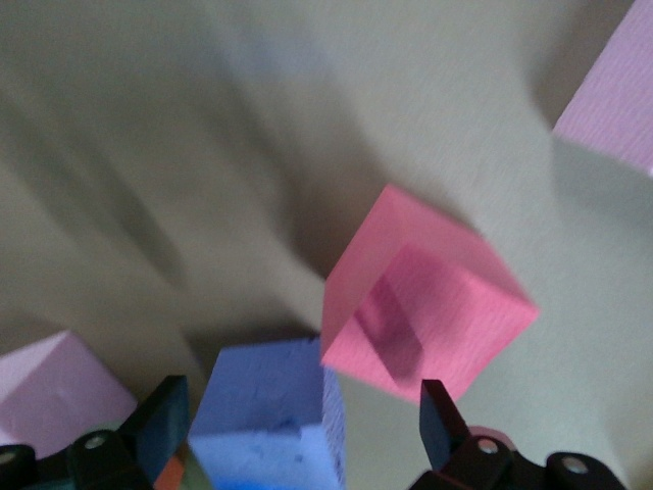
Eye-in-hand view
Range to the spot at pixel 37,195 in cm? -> Estimated at 18.4cm.
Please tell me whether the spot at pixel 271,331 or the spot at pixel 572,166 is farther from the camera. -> The spot at pixel 271,331 is the farther one.
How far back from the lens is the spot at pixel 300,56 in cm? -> 15.8cm.
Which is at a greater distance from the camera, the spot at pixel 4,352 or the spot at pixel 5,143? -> The spot at pixel 4,352 is further.
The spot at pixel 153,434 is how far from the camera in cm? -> It's roughly 12.2cm from the lens.
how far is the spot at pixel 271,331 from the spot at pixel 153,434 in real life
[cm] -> Somewhere around 10.0cm.
